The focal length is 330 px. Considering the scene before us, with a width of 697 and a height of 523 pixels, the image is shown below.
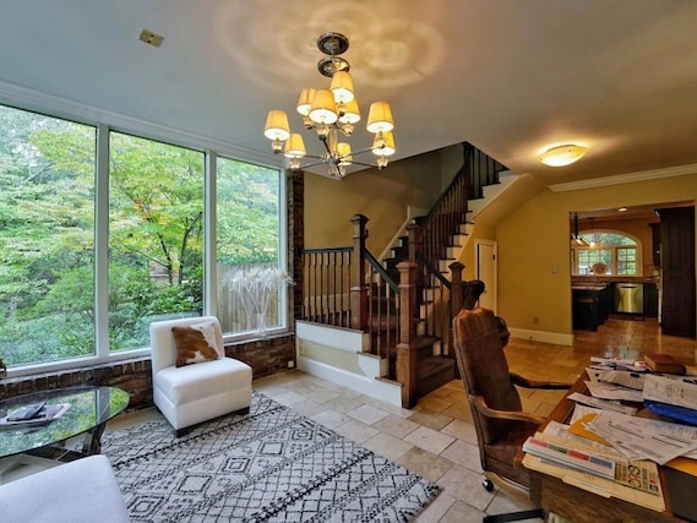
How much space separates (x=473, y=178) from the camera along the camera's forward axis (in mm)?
6306

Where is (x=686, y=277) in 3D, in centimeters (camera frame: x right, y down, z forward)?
(619, 29, 616)

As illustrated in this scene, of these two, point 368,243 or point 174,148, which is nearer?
point 174,148

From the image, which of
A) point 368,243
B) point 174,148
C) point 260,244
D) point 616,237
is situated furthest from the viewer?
point 616,237

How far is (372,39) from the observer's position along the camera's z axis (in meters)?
2.00

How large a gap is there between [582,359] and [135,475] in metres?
5.51

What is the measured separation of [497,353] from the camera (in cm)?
203

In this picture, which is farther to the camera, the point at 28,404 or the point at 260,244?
the point at 260,244

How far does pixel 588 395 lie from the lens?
1497 millimetres

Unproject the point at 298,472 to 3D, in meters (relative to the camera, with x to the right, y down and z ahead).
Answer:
(-0.34, 1.42, 2.21)

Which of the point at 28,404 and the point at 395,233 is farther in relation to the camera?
the point at 395,233

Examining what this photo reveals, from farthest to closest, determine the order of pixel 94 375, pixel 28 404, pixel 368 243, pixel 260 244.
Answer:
pixel 368 243, pixel 260 244, pixel 94 375, pixel 28 404

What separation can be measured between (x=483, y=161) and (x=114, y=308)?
641 centimetres

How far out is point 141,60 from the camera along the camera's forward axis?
7.39ft

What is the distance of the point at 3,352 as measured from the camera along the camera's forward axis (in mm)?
2615

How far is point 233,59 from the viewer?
2217 millimetres

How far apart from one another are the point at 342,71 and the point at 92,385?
328 centimetres

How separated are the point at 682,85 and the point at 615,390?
8.32 ft

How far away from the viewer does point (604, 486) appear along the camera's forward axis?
869 mm

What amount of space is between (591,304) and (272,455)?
7093mm

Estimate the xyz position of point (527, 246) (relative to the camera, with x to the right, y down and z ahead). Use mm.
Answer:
(3302, -271, 6150)

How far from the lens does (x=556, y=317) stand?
5816mm

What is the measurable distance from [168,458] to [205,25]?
9.43 ft
